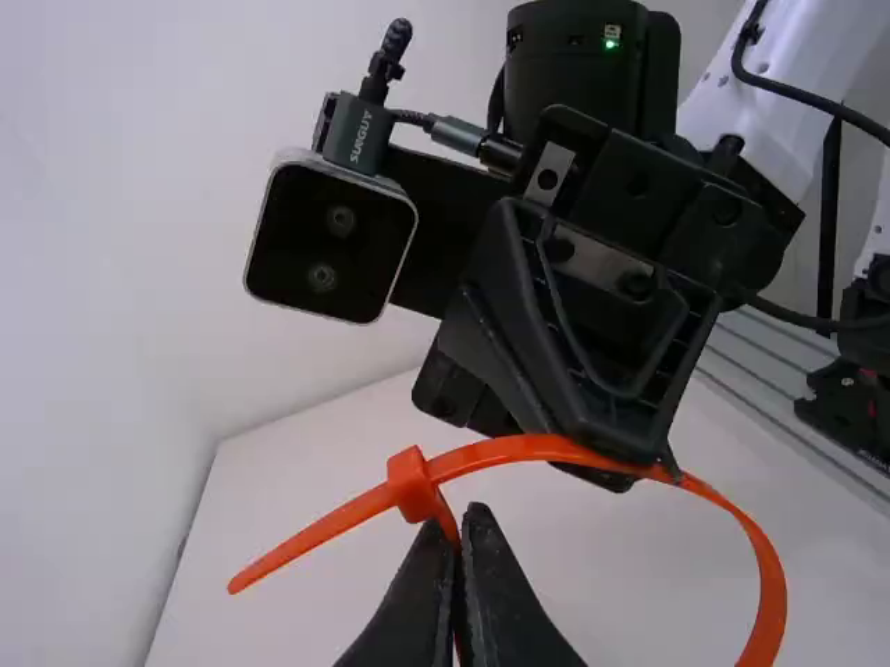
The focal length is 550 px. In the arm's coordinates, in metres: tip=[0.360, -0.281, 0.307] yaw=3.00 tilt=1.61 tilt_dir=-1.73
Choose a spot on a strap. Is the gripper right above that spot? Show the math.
Strap: at (409, 489)
Going straight down, the gripper lands: below the picture
Offset right in the picture ≈ -0.001 m
Offset up in the picture ≈ -0.006 m (measured in the arm's xy plane; from this camera angle, the point appears above the landing spot)
Picture right, in the arm's axes = (cos(yaw), sin(yaw)) = (cos(3.00), sin(3.00)) = (-0.990, 0.141)
Picture up, in the arm's axes = (-sin(yaw), cos(yaw)) = (-0.141, -0.990)
Move = offset right × picture right + offset up × picture up = -0.001 × (-0.990, 0.141) + (-0.006) × (-0.141, -0.990) = (0.002, 0.006) m
Goal = tip + move = (0.360, -0.281) + (0.002, 0.006) = (0.362, -0.275) m
Length of the move = √(0.002² + 0.006²) = 0.006 m
Lined up (within 0.02 m)? 0.006 < 0.02, so yes
